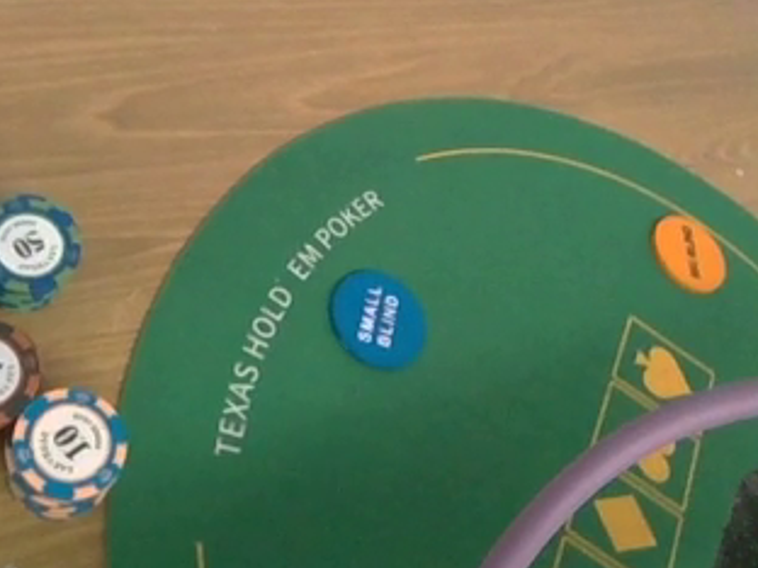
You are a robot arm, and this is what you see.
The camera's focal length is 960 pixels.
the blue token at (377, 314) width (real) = 5 cm
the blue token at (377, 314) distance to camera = 45 cm
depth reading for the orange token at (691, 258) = 55 cm
